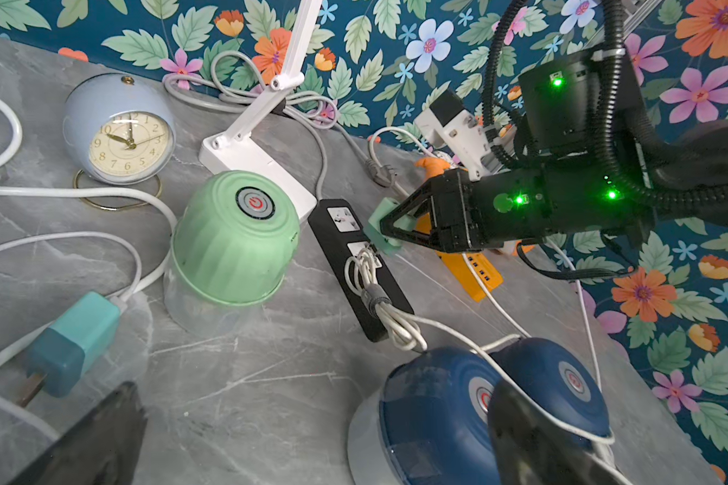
Aligning the TCP with the teal adapter requires a shift to the left.
Comparing distances from the fingertips to the green grinder and to the clock, the shorter one belongs to the green grinder.
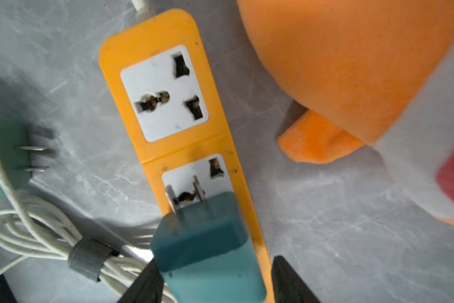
Aligning the TCP with the orange power strip located at x=150, y=26 requires a shift to the left.
Comparing distances from the fingertips to the teal plug adapter located at x=208, y=249 and to the orange plush toy located at x=342, y=69, the shorter one belongs to the teal plug adapter.
